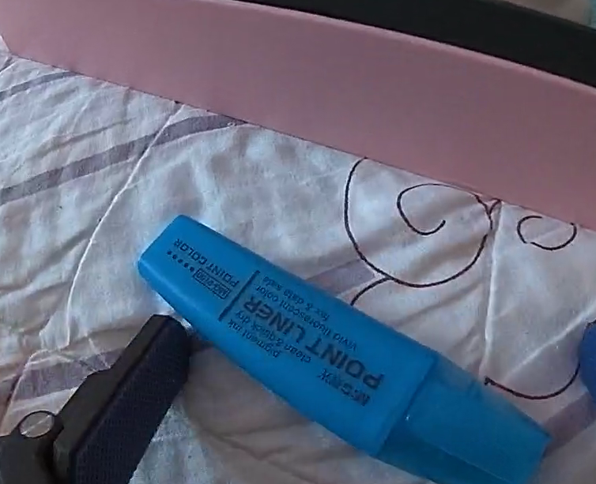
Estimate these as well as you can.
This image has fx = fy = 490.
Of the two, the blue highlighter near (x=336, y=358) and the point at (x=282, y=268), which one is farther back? I think the point at (x=282, y=268).
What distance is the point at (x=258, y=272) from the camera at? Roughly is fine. Roughly 11 cm.
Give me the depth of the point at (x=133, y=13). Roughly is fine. Roughly 13 cm.
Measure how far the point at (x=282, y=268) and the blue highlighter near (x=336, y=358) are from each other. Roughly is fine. Straight line: 3 cm.
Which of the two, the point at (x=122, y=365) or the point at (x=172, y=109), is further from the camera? It's the point at (x=172, y=109).
